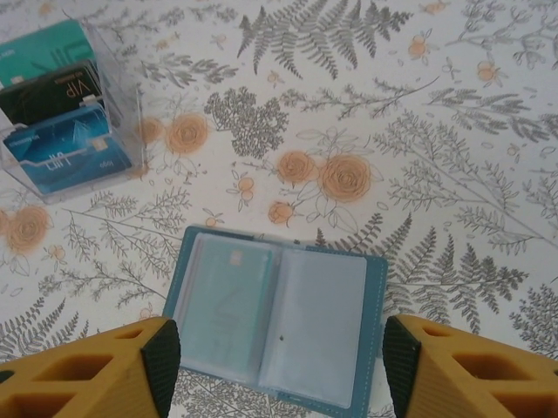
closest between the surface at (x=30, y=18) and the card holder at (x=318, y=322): card holder at (x=318, y=322)
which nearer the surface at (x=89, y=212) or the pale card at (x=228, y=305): pale card at (x=228, y=305)
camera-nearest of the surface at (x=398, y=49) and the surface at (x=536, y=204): surface at (x=536, y=204)
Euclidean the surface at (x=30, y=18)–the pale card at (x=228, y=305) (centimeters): 41.8
